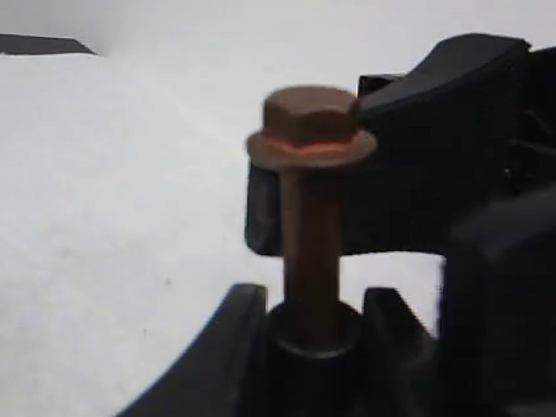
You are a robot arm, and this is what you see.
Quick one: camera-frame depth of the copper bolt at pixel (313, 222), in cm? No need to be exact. 10
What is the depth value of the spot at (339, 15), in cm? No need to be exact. 69
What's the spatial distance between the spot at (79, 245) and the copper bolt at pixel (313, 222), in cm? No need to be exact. 43
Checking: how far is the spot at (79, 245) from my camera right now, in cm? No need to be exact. 50
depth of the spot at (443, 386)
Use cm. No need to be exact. 8
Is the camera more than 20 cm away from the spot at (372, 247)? no
